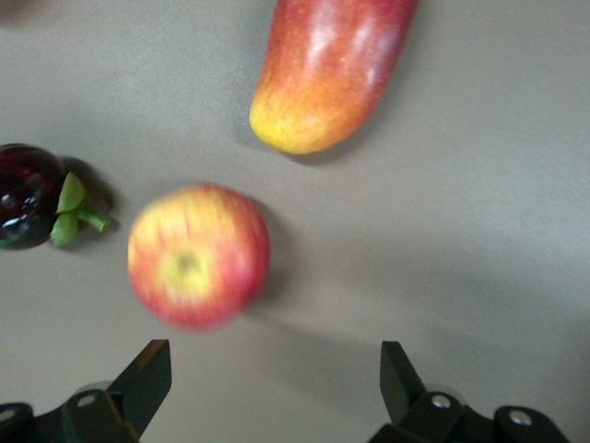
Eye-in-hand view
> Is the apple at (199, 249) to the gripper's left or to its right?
The answer is left.
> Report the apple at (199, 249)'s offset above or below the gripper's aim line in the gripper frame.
Move 51 millimeters up.
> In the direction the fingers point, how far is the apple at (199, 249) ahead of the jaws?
Estimated 6 millimeters.
